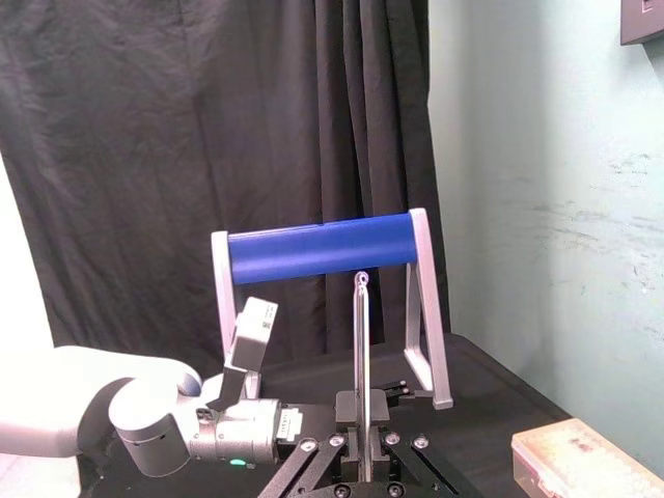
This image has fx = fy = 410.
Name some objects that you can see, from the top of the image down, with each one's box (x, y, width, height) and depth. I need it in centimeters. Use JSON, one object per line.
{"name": "black curtain", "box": [0, 0, 449, 376], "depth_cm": 122.5}
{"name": "clear plastic box", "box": [511, 419, 153, 79], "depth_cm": 39.2}

